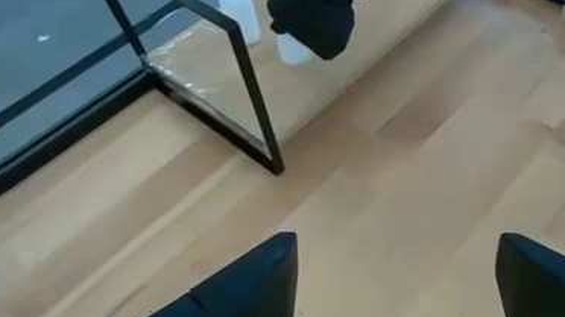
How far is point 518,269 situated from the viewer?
87 millimetres

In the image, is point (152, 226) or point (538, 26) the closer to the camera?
point (152, 226)

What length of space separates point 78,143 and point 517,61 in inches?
19.28

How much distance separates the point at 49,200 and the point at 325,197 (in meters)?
0.27

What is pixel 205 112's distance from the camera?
55.3 centimetres

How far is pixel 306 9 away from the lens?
0.35 meters

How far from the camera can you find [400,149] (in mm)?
483

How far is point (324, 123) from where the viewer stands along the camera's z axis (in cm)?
51.9

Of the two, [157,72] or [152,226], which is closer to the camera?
[152,226]

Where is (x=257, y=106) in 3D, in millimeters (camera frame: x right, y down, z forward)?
(-19, -42, 412)

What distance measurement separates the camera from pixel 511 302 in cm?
9.1

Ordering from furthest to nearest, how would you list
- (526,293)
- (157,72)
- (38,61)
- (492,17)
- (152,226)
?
(38,61)
(492,17)
(157,72)
(152,226)
(526,293)

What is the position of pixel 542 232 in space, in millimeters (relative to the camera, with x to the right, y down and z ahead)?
(229, 65, 404)

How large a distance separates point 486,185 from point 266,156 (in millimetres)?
216

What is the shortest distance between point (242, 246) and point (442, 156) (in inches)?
8.28

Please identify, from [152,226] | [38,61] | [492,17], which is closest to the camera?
[152,226]

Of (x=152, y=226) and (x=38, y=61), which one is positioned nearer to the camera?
(x=152, y=226)

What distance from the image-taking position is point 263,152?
1.554 ft

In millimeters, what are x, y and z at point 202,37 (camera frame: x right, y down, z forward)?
(-84, -132, 559)

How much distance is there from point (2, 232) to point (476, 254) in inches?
17.32

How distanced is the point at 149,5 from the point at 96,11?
23.5 centimetres

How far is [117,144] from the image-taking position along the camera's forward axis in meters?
0.55

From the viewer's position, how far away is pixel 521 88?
0.51 m
